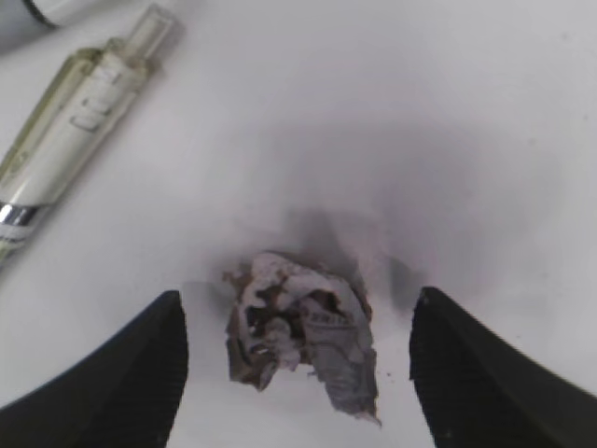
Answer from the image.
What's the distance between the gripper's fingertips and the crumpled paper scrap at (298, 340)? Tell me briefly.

Around 1.3 cm, I'd say.

